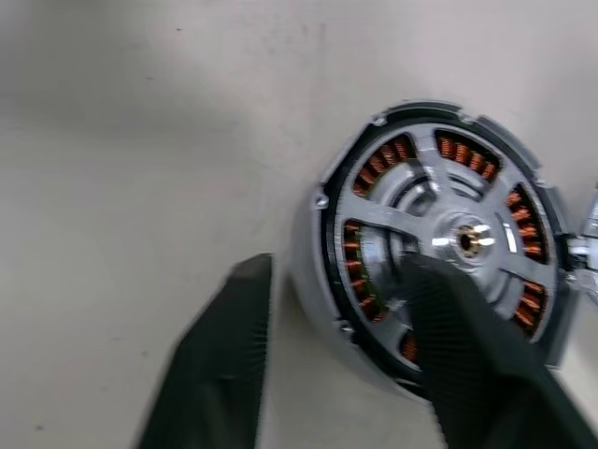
Point column 368, row 398 — depth? No need to be exact.
110 mm
Is point column 343, row 232 less than 45 mm away from where the picture was taken? Reply YES or NO.
NO
Which one is deeper in the image, point column 251, row 200 or point column 327, row 18?
Point column 327, row 18
